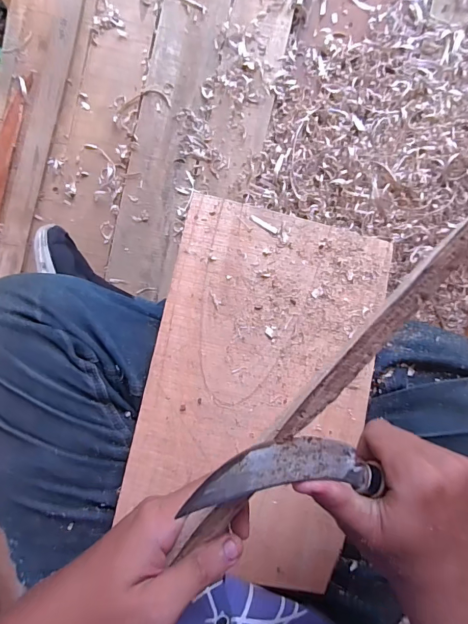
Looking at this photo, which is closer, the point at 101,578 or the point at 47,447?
the point at 101,578

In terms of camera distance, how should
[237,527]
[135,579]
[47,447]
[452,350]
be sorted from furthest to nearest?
[452,350], [47,447], [237,527], [135,579]

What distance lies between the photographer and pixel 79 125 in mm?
548

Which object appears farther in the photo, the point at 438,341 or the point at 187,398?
the point at 438,341

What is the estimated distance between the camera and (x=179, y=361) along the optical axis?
36.4cm

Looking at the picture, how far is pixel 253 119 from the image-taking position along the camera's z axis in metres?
0.56

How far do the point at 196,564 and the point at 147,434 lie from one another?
14.5cm

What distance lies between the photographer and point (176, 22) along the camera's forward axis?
550 mm

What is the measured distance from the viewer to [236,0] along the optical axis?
553mm

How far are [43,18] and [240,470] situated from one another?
63.2 centimetres

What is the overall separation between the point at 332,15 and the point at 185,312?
49.1 cm

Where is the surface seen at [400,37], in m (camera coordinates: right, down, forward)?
(0.229, -0.378, 0.556)

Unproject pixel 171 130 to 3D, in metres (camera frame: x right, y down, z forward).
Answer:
(-0.086, -0.249, 0.554)

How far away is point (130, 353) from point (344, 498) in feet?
0.73

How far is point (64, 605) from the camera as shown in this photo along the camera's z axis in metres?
0.22

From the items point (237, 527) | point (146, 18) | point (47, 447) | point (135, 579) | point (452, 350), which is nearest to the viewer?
point (135, 579)

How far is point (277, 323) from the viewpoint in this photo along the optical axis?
37.6 centimetres

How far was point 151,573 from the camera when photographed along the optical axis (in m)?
0.22

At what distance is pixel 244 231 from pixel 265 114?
0.26 metres

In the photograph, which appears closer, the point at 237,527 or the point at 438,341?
the point at 237,527

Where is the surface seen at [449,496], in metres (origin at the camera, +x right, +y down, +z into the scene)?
(0.116, 0.100, 0.218)

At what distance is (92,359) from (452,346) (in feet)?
1.10

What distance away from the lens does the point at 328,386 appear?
191 mm
